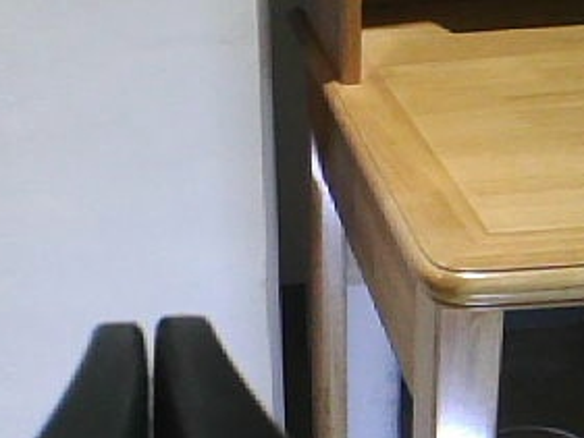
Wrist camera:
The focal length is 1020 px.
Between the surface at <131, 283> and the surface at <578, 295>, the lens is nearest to the surface at <578, 295>.
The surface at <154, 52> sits 78.5 centimeters from the camera.
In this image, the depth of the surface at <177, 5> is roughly 77.0 centimeters.
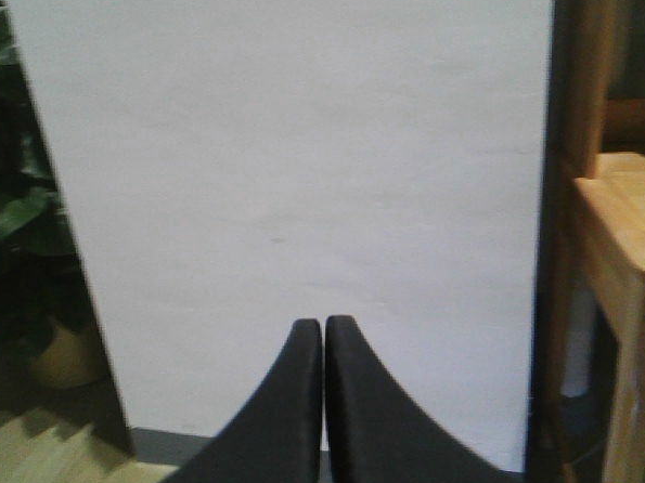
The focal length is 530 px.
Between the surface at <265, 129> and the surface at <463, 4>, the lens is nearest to the surface at <463, 4>.
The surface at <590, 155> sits 81.1 centimeters from the camera.
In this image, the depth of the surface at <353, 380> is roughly 9.1 centimeters.
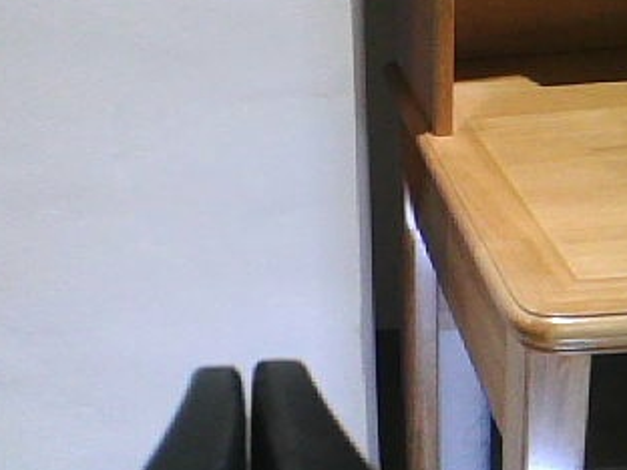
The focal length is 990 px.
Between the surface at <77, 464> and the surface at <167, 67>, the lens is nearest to the surface at <167, 67>.
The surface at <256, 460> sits 10.0 centimeters from the camera.
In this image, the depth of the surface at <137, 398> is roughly 90.8 centimeters.
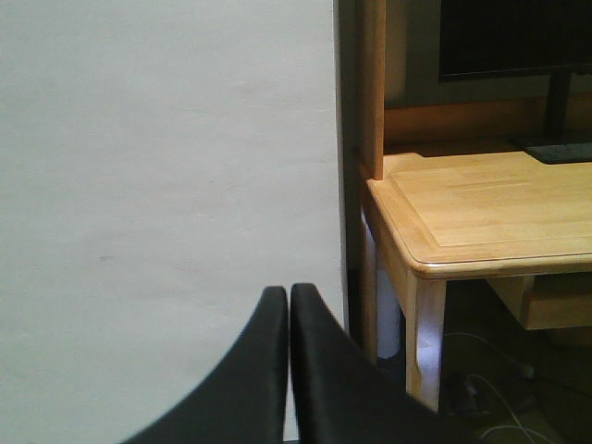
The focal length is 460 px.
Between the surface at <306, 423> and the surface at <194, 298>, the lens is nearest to the surface at <306, 423>.
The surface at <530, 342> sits 140.8 centimeters from the camera.
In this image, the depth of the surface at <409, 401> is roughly 6.9 centimeters.
